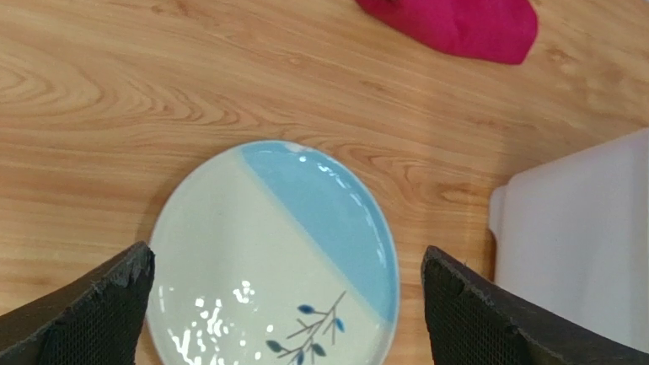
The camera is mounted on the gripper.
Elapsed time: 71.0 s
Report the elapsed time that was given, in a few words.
71.0 seconds

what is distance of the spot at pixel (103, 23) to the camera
approximately 36.7 centimetres

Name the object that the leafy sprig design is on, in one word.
Plate

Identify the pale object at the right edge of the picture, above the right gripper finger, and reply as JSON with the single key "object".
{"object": "white plastic container"}

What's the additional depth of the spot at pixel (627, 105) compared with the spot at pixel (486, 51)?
approximately 16.3 centimetres

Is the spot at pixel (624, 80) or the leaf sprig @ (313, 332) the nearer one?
the leaf sprig @ (313, 332)

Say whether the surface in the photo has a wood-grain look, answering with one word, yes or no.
Yes

